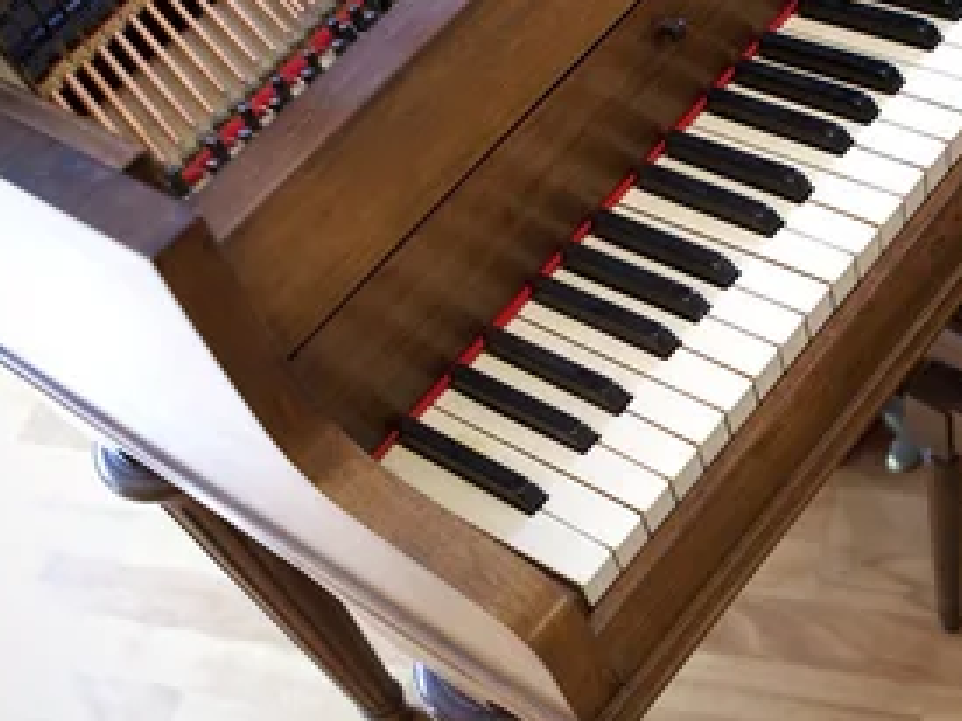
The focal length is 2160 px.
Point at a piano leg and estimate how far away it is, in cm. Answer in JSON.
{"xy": [271, 589], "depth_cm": 158.1}
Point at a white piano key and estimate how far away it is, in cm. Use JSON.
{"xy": [557, 460], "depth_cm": 115.2}
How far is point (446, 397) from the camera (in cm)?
118.6
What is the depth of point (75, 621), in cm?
197.8
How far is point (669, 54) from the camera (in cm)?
122.0
